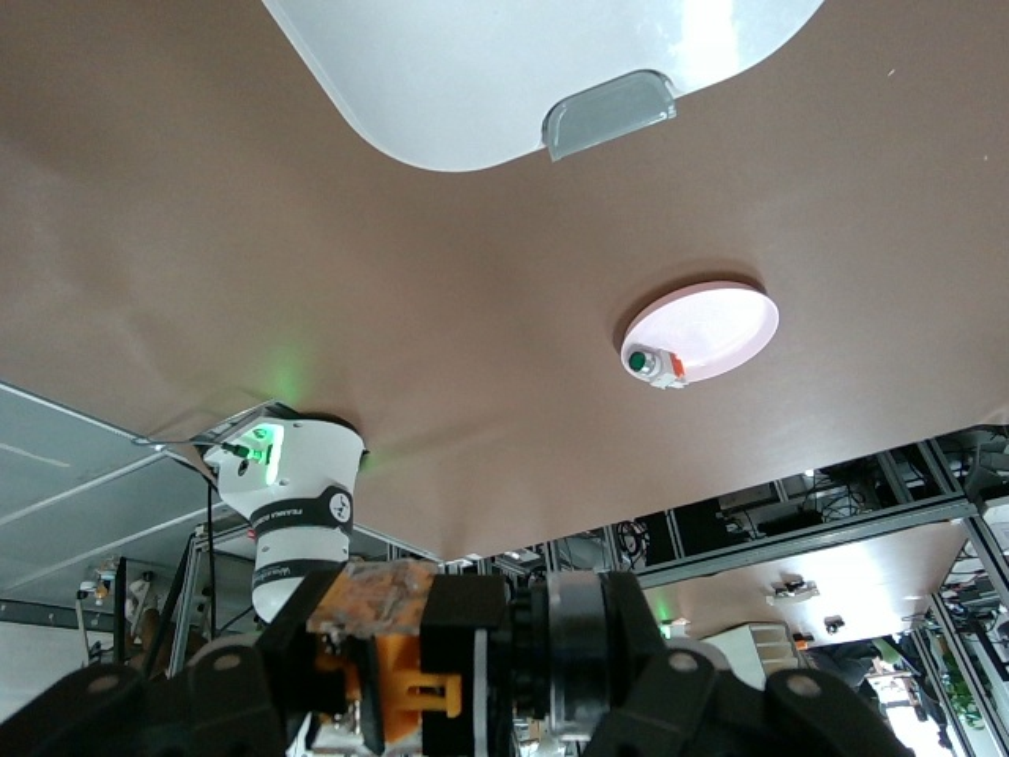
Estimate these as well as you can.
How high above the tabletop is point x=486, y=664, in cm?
39.2
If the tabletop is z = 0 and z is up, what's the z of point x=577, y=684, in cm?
39.7
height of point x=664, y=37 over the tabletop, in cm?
15.1
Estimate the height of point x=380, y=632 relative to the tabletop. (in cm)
38.5
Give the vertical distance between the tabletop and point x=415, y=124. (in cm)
15.0
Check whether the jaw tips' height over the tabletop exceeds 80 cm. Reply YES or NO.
NO
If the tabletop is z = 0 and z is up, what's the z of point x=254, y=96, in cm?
0.0
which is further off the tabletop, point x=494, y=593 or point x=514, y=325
point x=494, y=593
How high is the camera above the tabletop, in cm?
41.1
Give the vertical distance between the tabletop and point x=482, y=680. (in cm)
39.5
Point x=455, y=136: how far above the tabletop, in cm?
15.1
